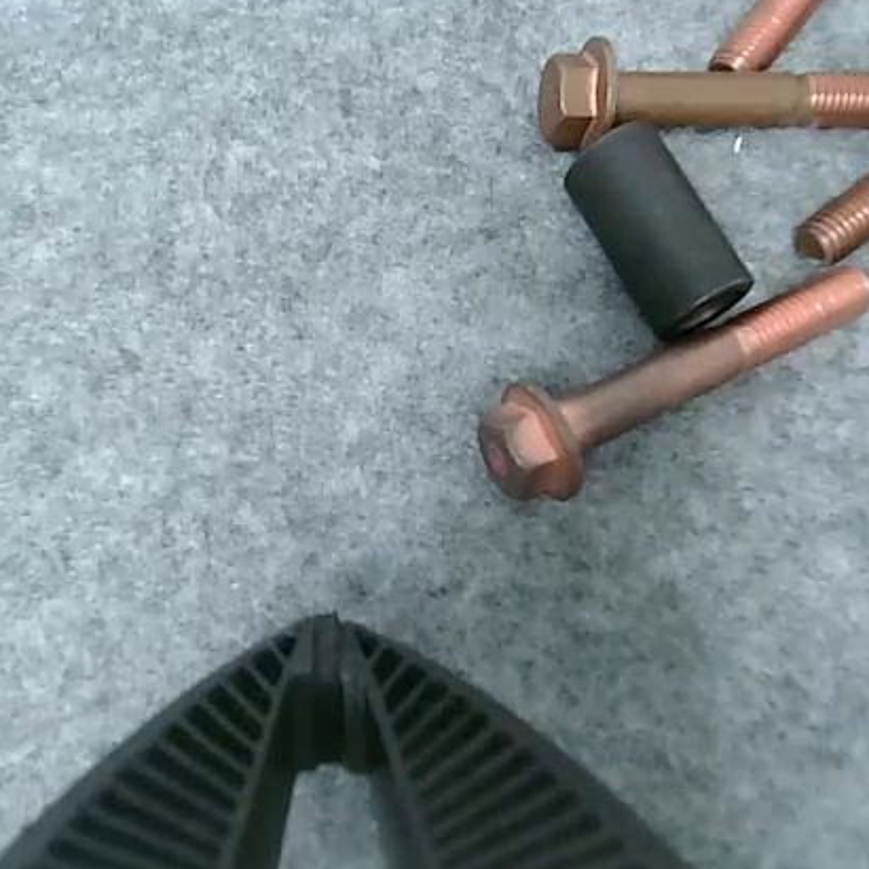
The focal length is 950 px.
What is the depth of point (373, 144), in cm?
17.9
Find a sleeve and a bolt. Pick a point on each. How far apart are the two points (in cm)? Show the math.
Sleeve: at (660, 227), depth ≈ 15.9 cm
Bolt: at (675, 377), depth ≈ 15.7 cm
Offset in the image plane ≈ 2.5 cm
Depth offset = 15.9 - 15.7 = 0.2 cm
Total distance = √(offset in the image plane² + depth offset²) = √(2.5² + 0.2²) = 2.5 cm
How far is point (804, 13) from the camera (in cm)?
18.2
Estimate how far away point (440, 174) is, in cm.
17.8
